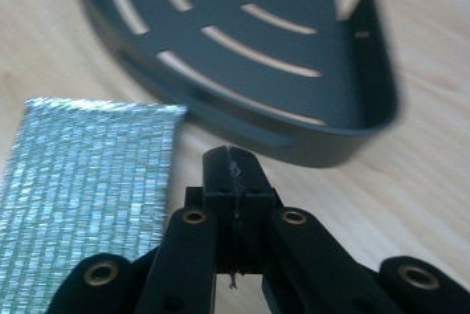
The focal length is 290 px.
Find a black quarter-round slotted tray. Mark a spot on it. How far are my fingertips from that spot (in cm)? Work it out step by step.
Where the fingertips would meet: at (220, 175), depth ≈ 11.2 cm
Black quarter-round slotted tray: at (276, 69), depth ≈ 19.9 cm
Forward = object depth − fingertip depth = 19.9 − 11.2 = 8.7 cm
Right of the fingertips ≈ 4.5 cm
Down from the fingertips ≈ -6.8 cm
Total distance = √(forward² + right² + down²) = √(8.7² + 4.5² + (-6.8)²) = 11.9 cm
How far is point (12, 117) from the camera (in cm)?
17.7
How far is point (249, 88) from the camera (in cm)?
19.2
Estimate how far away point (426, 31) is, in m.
0.22
